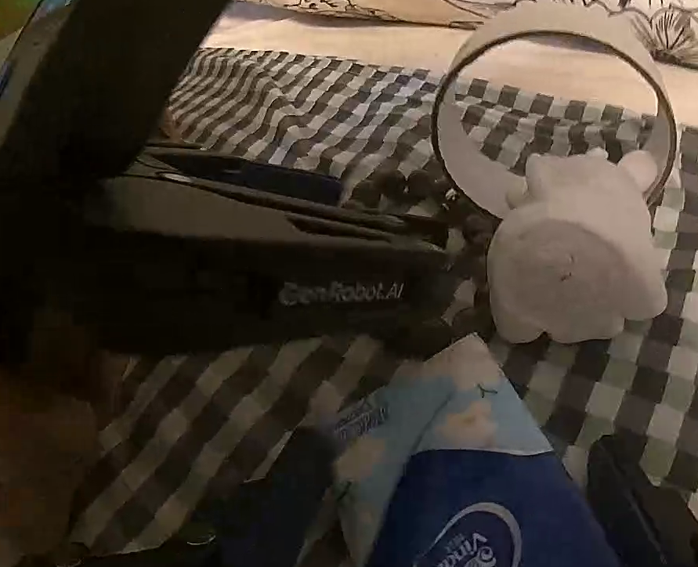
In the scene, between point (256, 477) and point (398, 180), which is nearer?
point (256, 477)

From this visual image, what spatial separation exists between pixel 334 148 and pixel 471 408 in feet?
0.534

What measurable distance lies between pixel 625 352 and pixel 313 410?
93 millimetres

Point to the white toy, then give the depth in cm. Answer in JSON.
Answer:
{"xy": [574, 265], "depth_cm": 11.1}

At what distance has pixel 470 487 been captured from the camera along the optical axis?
0.288ft

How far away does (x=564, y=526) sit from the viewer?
0.075m

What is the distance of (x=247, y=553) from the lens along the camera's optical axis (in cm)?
7.1

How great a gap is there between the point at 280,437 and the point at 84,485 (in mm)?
74

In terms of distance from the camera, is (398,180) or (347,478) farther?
(398,180)

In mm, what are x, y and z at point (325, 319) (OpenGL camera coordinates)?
(-4, -6, -89)

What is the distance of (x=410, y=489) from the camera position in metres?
0.094

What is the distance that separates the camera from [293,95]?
0.910ft

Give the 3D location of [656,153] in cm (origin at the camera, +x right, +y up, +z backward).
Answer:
(9.9, 4.5, -13.2)

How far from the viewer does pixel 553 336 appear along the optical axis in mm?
127

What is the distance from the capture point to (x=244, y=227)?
7.7cm

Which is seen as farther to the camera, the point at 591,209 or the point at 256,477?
the point at 256,477

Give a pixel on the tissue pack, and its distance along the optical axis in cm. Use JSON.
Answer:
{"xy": [484, 563], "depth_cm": 7.8}

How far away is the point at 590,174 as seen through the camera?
0.416 ft

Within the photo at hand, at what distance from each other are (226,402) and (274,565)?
74 mm
